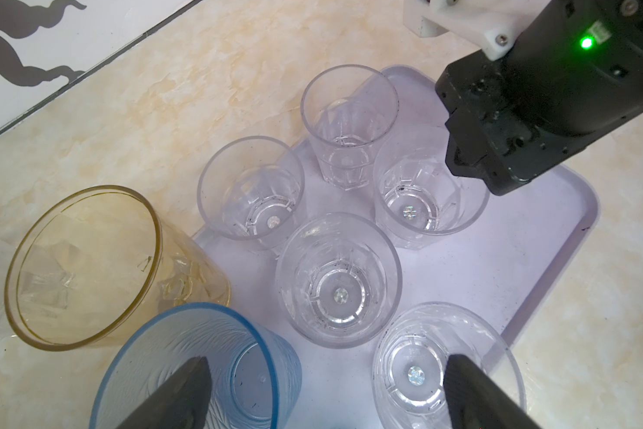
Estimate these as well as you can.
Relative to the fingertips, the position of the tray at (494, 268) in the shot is higher.
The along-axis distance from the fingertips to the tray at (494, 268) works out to 6.2 in.
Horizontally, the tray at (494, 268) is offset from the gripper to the right.
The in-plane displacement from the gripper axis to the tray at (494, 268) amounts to 6.4 in right and 3.2 in down.
